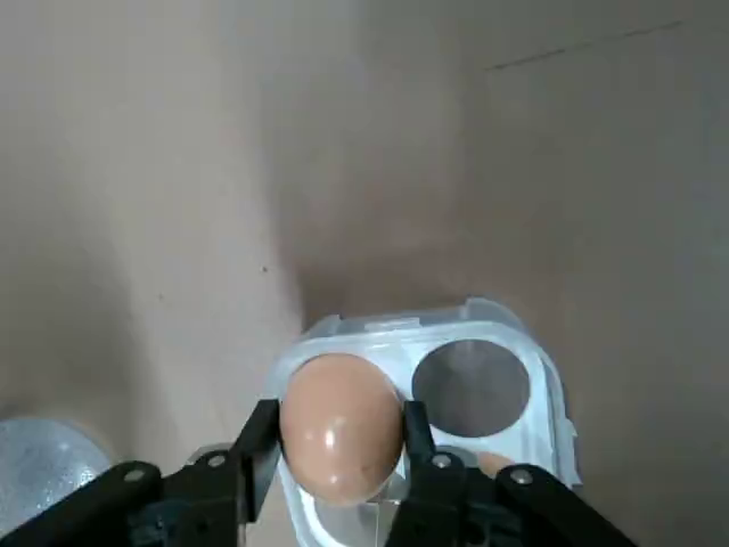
**Point 254,399 or the brown egg at 340,427, which one's closer? Answer in JSON.**
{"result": "brown egg at 340,427"}

**Depth estimate for point 63,419, please. In centimetres, please. Round it. Answer in JSON.**
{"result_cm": 22}

**What's the distance from my viewpoint to point 321,217 (centimetres)? Round it. Answer in JSON.**
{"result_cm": 18}

**Compute the depth of point 382,358 in camera coordinates. In centimetres, please. Round it. Answer in JSON.**
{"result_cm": 15}

